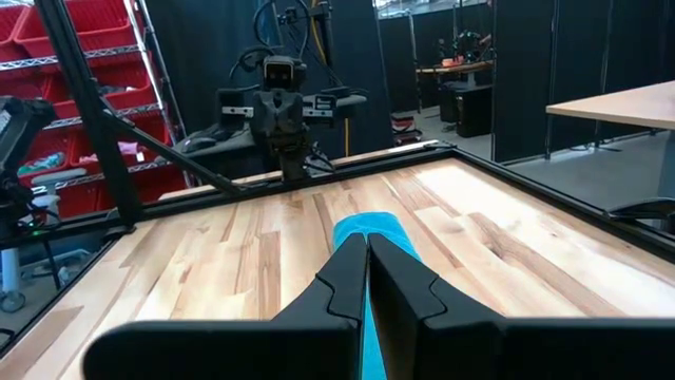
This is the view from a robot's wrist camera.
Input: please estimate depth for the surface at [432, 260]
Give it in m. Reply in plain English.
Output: The surface at [432, 260] lies at roughly 0.423 meters from the camera.
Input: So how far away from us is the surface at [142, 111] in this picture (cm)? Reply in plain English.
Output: The depth of the surface at [142, 111] is 219.4 centimeters.
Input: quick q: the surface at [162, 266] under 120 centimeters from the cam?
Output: yes
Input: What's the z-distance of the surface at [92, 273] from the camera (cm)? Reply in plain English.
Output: The z-distance from the camera to the surface at [92, 273] is 55.5 centimeters.
